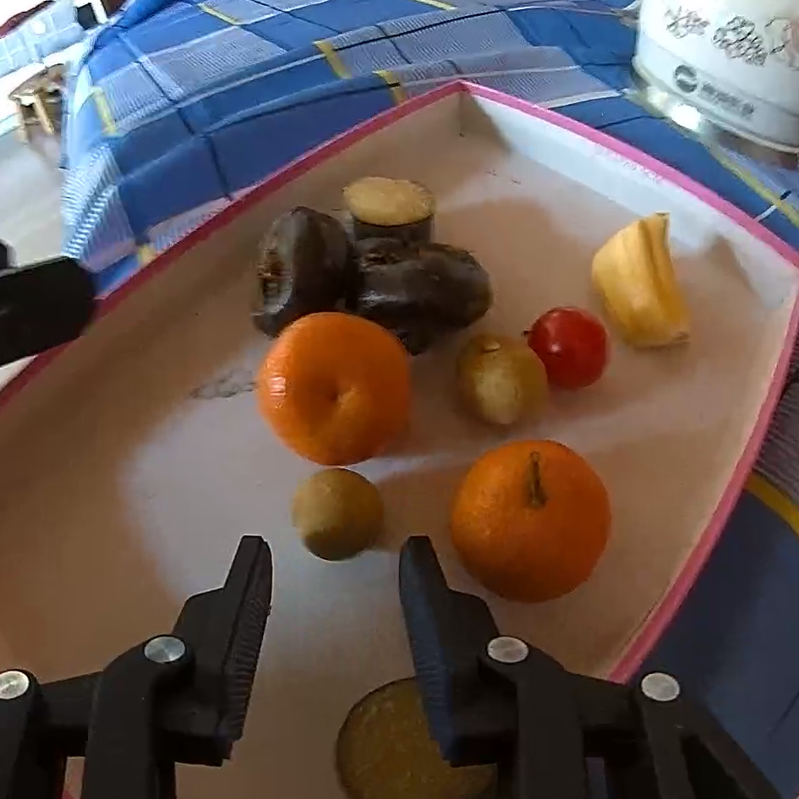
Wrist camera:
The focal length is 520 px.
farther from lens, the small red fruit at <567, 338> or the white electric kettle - the white electric kettle
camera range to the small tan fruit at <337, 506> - 12.7 centimeters
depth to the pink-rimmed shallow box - 16.2 centimeters
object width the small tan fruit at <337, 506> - 2.3 centimeters
